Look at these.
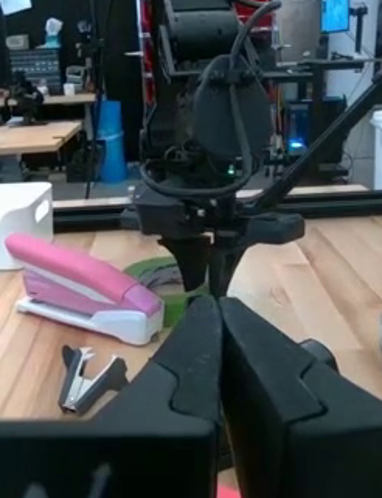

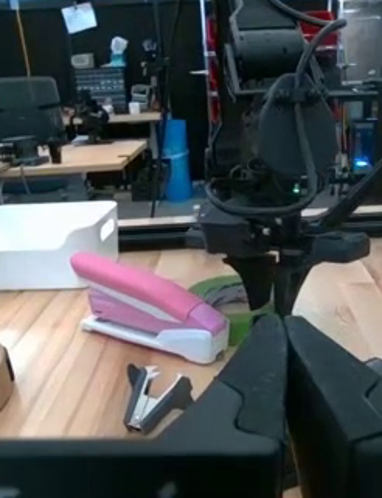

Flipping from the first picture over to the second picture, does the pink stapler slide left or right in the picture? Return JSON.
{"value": "right"}
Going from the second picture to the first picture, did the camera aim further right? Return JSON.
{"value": "yes"}
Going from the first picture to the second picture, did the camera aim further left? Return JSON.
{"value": "yes"}
